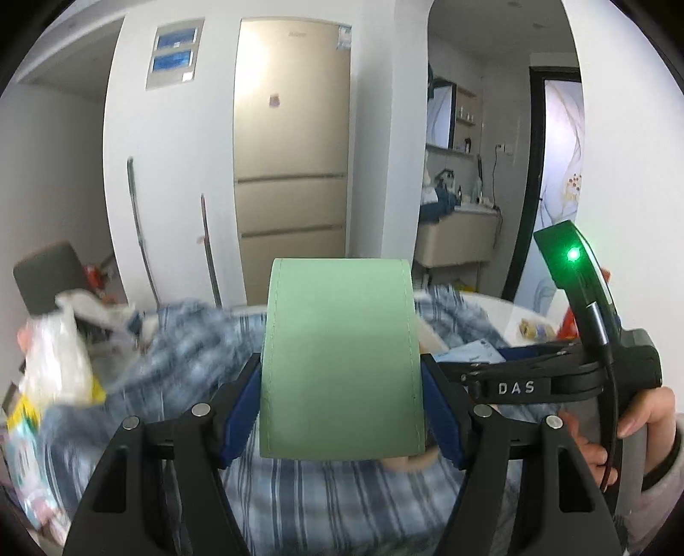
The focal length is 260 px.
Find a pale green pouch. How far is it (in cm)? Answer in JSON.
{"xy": [340, 358], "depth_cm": 11.0}
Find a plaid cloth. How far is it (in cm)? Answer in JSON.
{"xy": [288, 506], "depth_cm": 19.9}
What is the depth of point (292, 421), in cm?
9.7
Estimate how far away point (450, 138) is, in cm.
178.9
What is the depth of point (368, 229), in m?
1.612
